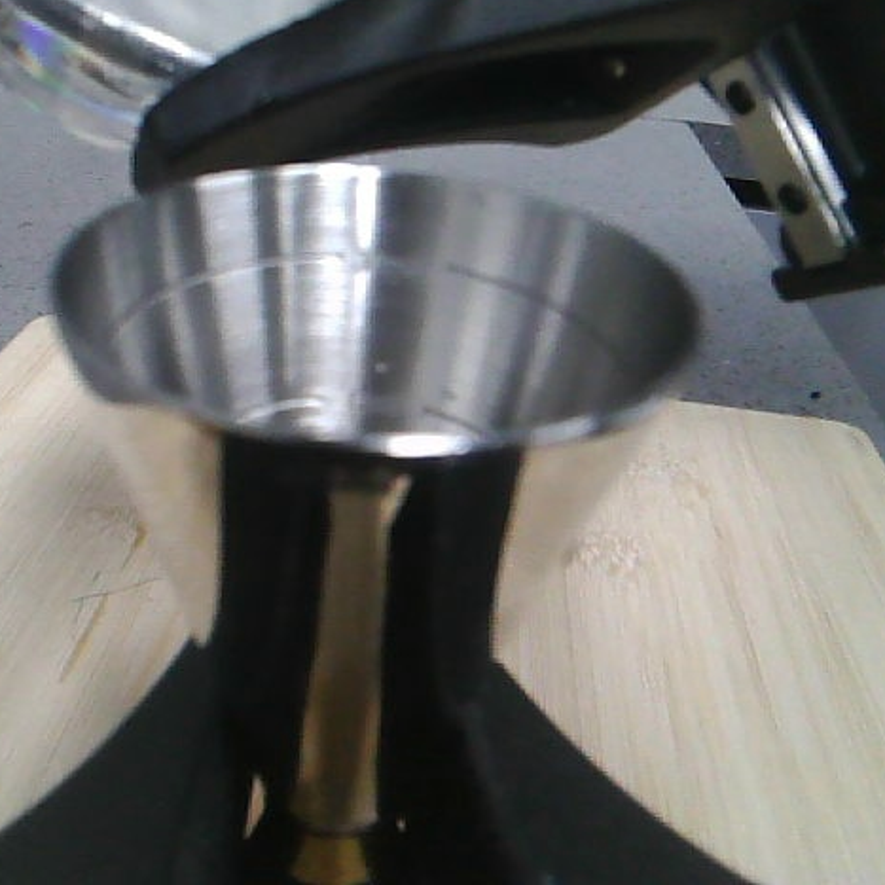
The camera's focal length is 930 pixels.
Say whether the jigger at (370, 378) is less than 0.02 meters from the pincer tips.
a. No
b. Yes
a

